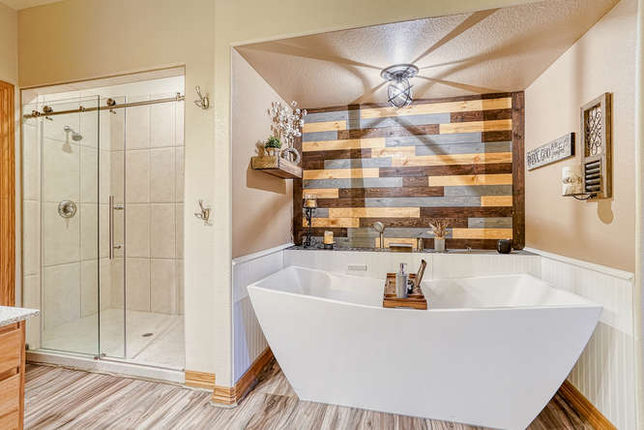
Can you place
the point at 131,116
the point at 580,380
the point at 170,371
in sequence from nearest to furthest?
the point at 580,380
the point at 170,371
the point at 131,116

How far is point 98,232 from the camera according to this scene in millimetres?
2736

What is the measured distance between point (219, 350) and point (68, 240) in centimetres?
188

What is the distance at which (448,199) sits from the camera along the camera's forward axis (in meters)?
2.87

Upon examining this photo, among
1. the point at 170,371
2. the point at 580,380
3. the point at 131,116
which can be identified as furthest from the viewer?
the point at 131,116

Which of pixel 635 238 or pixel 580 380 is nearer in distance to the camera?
pixel 635 238

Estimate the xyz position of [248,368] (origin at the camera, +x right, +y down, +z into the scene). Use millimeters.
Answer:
(-543, 1124, 2178)

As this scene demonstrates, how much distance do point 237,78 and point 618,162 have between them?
2.33 meters

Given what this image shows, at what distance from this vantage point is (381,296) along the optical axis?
2.42 meters

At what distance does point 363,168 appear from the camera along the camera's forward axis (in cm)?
306

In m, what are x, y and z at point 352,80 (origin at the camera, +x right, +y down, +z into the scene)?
(0.26, -1.13, 2.50)

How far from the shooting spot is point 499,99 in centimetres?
277

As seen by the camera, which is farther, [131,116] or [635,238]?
[131,116]

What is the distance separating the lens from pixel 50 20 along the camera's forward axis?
246 cm

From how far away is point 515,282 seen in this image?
2277 mm

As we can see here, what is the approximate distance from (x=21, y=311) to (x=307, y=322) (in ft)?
4.43

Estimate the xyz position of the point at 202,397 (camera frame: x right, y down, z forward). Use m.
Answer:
(-0.82, 1.26, 2.05)

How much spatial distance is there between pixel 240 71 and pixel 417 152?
1.78 meters

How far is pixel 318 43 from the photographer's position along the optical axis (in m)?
1.94

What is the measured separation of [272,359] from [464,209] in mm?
2246

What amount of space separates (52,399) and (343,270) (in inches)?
89.6

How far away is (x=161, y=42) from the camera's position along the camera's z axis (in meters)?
2.22
